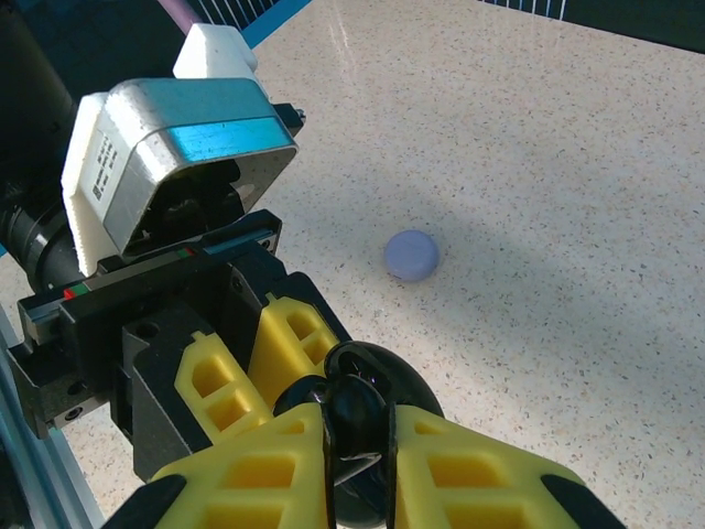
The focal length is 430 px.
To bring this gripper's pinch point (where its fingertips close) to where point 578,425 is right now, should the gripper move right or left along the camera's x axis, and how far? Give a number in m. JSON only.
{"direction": "right", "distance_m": 0.158}

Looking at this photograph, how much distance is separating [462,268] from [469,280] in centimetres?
1.4

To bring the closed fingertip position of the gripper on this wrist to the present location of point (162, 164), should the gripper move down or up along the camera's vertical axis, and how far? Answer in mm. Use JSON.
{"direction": "up", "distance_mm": 56}

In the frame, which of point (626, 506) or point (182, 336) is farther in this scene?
point (626, 506)

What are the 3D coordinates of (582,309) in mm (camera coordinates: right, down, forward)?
(182, 32, 342)

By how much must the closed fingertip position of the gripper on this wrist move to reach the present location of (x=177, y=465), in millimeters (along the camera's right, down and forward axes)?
(-28, -4, -27)

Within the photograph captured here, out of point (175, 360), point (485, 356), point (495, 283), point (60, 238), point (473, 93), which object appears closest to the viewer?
point (175, 360)

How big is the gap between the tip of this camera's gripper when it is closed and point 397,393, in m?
0.038

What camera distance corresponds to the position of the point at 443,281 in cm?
38.5

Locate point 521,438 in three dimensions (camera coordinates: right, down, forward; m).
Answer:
(0.120, 0.122, 0.308)

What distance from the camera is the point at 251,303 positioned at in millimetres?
150

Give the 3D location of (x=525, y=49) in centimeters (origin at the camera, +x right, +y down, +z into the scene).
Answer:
(20.3, -26.0, 50.5)

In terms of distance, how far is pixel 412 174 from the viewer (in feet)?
1.491

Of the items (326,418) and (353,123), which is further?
(353,123)

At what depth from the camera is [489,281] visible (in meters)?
0.374

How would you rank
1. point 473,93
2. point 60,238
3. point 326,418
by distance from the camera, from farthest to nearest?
1. point 473,93
2. point 60,238
3. point 326,418

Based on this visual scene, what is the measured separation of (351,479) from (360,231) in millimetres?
330

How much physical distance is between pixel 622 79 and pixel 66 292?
52.8cm

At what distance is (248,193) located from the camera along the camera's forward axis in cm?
12.3

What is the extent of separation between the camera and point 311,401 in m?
0.124

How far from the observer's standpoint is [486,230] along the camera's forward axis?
399 millimetres

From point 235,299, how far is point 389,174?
337 millimetres

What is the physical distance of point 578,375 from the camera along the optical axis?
0.319 metres

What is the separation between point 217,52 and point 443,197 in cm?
33.2

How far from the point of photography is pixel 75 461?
391 mm

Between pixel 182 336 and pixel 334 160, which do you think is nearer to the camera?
pixel 182 336
